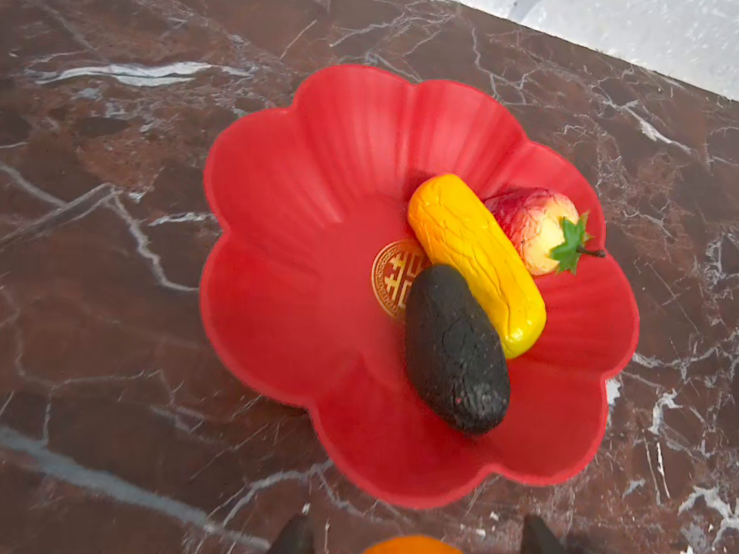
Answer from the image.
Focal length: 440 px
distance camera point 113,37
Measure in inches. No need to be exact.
13 inches
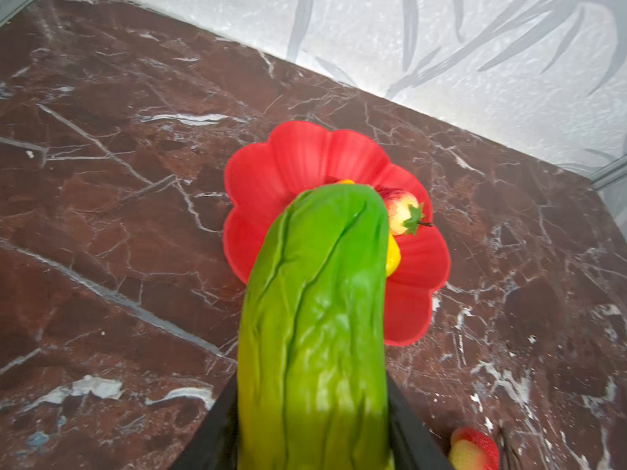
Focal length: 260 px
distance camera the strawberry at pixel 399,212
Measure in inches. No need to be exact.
12 inches
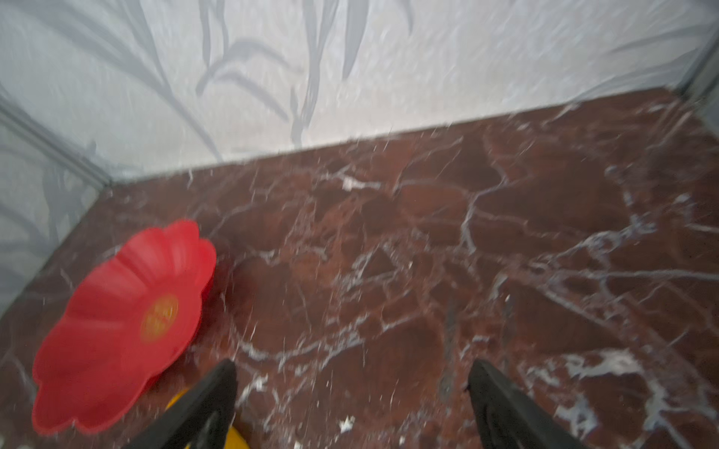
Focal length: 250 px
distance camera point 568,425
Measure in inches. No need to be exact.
8 inches
